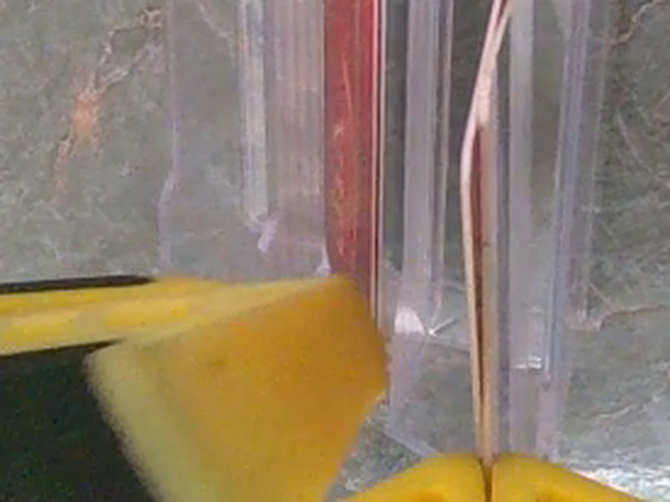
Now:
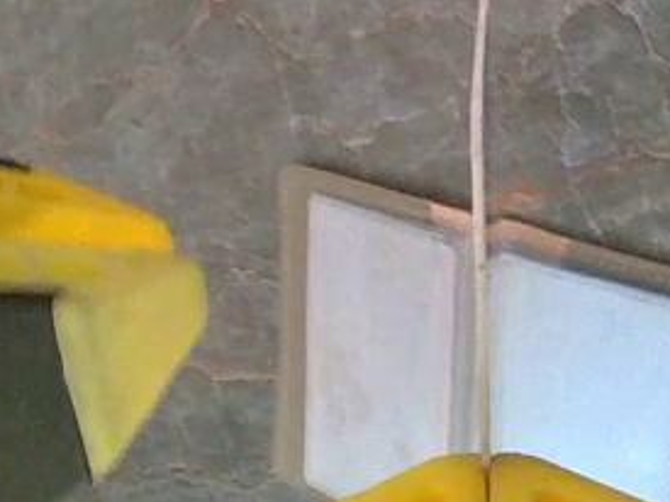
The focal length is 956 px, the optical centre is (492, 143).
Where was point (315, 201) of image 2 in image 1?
out of view
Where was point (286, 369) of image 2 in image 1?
out of view
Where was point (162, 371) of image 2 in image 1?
moved
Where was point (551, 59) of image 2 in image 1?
out of view
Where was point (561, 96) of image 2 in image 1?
out of view
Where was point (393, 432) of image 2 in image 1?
out of view
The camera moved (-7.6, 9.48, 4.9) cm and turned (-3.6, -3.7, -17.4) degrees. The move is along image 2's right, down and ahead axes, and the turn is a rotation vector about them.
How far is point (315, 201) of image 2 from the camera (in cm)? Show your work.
In image 1: out of view, so can't triangulate
Estimated depth ≈ 28.6 cm
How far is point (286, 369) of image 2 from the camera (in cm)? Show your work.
In image 1: out of view, so can't triangulate
Estimated depth ≈ 30.7 cm
